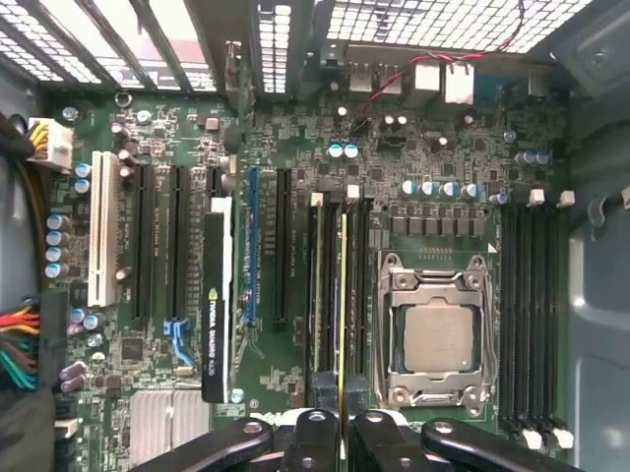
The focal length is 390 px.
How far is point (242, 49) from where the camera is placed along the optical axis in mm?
170

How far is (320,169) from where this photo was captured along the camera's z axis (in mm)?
239

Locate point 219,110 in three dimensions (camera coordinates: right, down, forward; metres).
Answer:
(-0.057, -0.080, 0.236)

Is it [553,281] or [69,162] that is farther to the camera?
[553,281]

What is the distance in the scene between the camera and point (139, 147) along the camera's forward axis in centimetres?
23.0

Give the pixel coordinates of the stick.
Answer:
(343, 295)

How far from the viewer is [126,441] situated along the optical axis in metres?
0.23

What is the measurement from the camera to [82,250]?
0.22 meters

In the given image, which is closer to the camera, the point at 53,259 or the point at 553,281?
the point at 53,259

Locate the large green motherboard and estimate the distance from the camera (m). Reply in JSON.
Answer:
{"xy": [294, 139], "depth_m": 0.239}

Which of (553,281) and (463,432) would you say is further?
(553,281)

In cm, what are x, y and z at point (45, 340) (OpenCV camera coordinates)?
(-14.1, 5.2, 20.3)

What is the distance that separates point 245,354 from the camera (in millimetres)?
234

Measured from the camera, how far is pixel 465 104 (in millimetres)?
222

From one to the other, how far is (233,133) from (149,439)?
0.17 m

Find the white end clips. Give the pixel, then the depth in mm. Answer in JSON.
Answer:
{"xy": [318, 199], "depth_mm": 219}

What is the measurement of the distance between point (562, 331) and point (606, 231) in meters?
0.07

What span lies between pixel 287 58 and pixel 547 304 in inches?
8.52

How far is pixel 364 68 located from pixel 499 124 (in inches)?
3.85

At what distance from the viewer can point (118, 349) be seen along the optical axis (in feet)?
0.74
